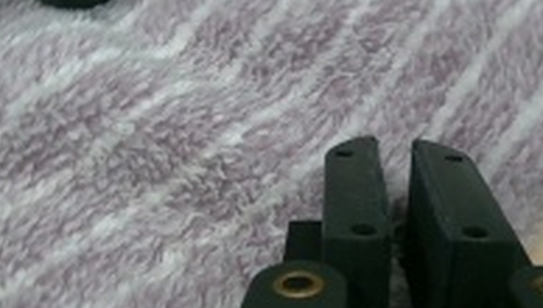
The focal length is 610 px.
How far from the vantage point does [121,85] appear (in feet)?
0.43

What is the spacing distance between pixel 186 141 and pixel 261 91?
0.062ft

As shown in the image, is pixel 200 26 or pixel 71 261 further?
pixel 200 26

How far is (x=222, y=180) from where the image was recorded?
0.10m

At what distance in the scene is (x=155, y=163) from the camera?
10.8 centimetres

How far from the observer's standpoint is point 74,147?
0.11 meters

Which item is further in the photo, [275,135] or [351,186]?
[275,135]

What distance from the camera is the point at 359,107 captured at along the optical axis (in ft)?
0.37

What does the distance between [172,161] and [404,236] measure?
4.2cm

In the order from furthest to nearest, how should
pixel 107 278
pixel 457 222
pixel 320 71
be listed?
pixel 320 71
pixel 107 278
pixel 457 222

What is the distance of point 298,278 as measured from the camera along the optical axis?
0.07 metres

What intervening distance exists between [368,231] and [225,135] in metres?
0.04

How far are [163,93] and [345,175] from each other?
55mm

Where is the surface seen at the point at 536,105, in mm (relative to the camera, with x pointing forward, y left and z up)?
(103, -47, 9)

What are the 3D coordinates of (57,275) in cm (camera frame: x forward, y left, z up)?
(10.0, 3.3, -1.9)

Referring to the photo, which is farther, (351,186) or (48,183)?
(48,183)

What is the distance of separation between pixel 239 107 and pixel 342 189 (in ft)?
0.12

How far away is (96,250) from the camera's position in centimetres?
10.2

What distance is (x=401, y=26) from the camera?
0.408 ft

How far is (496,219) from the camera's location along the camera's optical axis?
72 mm

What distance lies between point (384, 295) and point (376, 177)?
0.02 metres

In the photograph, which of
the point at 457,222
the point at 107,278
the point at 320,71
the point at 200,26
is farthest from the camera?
the point at 200,26

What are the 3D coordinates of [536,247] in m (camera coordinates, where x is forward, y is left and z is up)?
(0.100, -0.046, -0.016)
